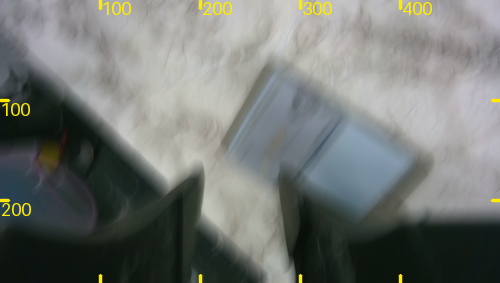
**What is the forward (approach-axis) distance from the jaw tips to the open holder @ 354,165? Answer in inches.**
Roughly 1.2in.

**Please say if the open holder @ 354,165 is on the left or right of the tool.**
Right.

